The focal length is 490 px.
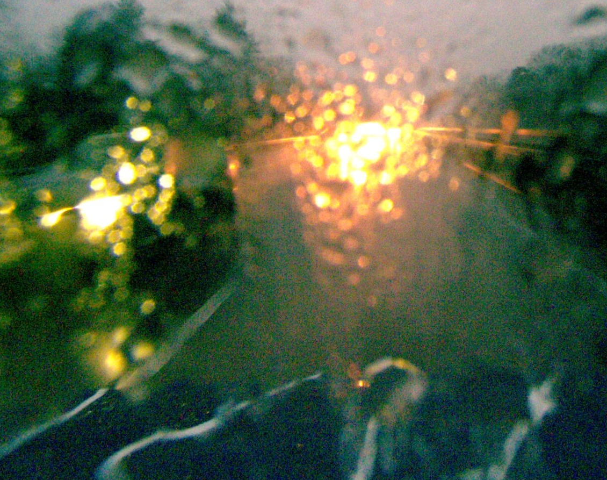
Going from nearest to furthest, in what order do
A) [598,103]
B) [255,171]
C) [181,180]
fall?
[181,180] → [255,171] → [598,103]

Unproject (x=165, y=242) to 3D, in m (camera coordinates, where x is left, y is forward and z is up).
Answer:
(1.68, 6.72, 0.04)

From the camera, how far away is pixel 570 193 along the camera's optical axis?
9062 mm

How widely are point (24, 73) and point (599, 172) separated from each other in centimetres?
5389

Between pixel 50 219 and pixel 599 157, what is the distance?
8108mm

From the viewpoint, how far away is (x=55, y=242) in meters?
5.83

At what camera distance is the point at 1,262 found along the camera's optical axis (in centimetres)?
577

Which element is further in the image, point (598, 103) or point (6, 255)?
point (598, 103)

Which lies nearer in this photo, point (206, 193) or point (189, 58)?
point (206, 193)

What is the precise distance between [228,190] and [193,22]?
6035cm

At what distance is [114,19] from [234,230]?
60.7 m

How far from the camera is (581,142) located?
884 centimetres

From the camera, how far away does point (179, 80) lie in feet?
198

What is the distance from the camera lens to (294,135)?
2844 inches

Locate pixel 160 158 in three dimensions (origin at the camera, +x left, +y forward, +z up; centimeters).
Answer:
(194, 719, 119)

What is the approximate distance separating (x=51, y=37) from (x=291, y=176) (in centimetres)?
1676

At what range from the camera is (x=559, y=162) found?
9.54 metres

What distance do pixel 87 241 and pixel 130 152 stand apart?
6.51ft

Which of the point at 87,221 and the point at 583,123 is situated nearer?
the point at 87,221

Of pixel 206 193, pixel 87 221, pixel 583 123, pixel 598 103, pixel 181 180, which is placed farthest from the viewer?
pixel 583 123

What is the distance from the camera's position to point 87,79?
1087 inches

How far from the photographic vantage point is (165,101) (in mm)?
29025

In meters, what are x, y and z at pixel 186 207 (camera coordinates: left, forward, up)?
(1.52, 7.03, 0.50)
